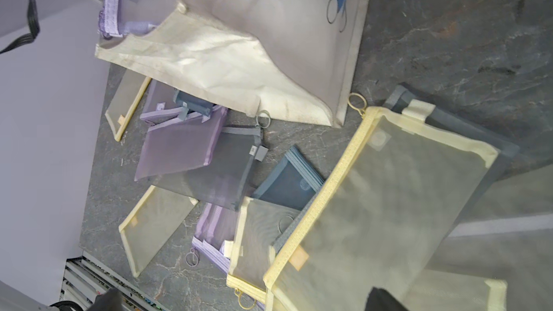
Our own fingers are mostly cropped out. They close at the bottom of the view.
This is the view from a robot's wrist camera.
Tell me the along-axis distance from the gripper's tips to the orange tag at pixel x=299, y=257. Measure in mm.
Approximately 187 mm

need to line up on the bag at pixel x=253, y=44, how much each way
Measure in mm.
Right: 6 mm, up: 66 mm

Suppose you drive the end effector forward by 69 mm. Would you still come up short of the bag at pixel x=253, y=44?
Yes

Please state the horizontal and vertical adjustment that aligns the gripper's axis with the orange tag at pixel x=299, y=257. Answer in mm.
Right: 68 mm, down: 173 mm

